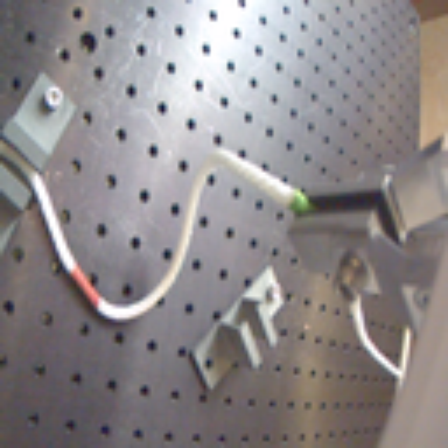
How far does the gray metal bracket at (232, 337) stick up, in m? 0.029 metres
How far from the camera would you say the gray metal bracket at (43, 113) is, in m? 0.190 metres
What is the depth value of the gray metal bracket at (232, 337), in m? 0.269 metres
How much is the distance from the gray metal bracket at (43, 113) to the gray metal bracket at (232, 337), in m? 0.174 metres
